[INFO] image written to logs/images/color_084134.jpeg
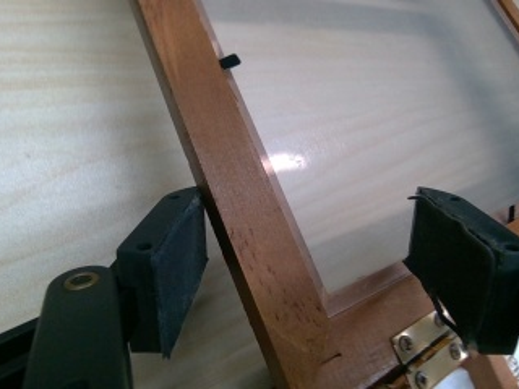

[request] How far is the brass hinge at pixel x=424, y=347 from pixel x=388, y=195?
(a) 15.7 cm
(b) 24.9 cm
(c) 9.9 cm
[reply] c
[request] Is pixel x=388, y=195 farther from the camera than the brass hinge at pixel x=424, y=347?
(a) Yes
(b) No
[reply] a
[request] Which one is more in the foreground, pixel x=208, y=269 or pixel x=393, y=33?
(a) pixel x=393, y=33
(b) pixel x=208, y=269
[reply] b
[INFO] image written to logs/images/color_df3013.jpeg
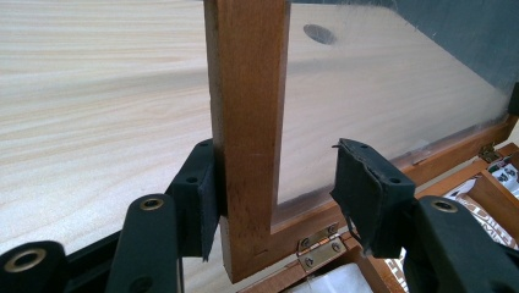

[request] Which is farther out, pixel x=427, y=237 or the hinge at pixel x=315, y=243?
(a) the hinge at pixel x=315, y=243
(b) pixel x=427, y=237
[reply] a
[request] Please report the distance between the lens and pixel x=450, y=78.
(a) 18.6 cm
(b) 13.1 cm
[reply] b
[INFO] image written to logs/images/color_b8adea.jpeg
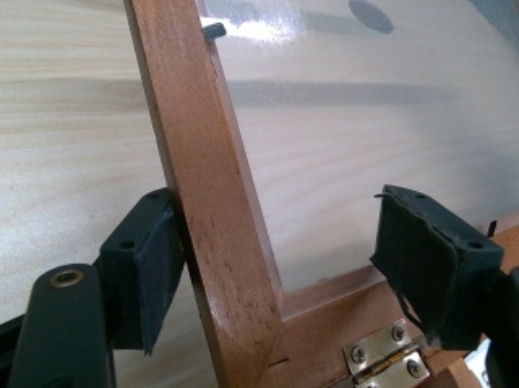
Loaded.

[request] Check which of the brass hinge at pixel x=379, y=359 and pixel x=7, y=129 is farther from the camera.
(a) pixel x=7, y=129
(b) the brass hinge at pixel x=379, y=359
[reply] a
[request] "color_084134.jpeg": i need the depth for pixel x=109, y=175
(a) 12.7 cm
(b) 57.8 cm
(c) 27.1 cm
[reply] a
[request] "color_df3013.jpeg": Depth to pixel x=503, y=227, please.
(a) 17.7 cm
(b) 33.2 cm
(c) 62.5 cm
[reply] a
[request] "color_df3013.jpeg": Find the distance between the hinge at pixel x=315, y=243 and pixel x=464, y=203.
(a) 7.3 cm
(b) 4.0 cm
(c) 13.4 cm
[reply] c
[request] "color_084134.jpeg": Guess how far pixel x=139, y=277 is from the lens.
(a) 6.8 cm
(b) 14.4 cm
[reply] a
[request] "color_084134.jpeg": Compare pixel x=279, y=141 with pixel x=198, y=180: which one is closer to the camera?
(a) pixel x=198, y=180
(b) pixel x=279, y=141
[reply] a
